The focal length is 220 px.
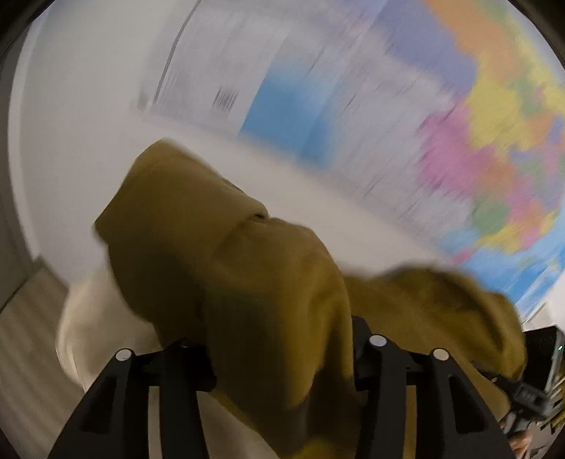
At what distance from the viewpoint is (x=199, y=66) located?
0.210m

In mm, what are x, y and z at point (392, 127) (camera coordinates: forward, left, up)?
(221, -130, 123)

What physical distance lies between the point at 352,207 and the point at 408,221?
84 mm

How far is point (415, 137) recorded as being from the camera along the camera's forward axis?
0.220 metres

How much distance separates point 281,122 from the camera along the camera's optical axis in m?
0.237

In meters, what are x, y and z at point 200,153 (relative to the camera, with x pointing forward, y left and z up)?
(0.261, 0.105, 0.099)

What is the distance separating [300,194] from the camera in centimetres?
27.1

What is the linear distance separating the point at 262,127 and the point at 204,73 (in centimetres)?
10.9

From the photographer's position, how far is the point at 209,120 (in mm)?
242

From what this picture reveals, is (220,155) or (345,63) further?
(220,155)

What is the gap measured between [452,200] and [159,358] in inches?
13.73

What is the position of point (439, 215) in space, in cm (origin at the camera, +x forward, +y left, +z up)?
(25.5, -22.1, 2.3)

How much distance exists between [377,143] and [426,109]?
8.3cm

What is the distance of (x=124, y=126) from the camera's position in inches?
9.80

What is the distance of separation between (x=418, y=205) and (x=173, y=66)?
1.241ft

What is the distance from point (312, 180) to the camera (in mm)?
263

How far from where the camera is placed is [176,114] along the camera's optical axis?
0.240 m

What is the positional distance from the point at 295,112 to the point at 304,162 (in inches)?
2.42

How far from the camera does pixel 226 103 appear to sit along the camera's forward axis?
23.1 cm

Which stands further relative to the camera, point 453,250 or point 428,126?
point 453,250
